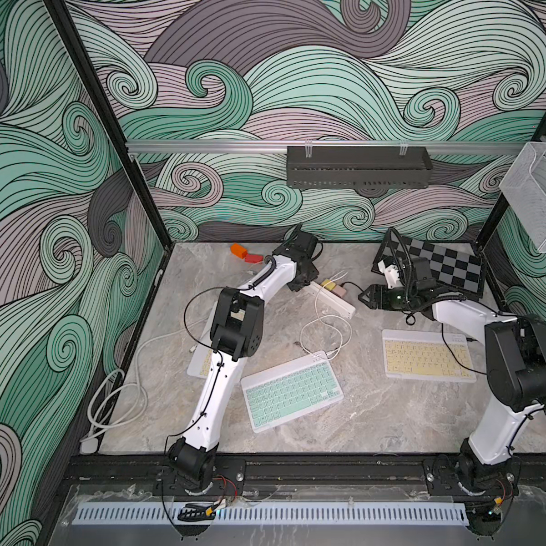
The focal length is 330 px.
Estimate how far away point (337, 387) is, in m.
0.885
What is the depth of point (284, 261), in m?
0.794
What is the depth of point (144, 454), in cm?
79.0
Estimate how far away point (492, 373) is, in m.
0.529
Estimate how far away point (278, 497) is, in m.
0.732
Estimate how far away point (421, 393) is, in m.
0.881
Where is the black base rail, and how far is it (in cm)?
(340, 470), 77.0 cm
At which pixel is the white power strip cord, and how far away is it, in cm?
(88, 446), 79.4 cm
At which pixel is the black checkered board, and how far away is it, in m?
(459, 269), 1.109 m
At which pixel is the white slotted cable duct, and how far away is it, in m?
(85, 513), 0.709 m
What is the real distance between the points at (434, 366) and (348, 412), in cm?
27.7
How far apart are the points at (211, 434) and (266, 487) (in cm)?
20.2
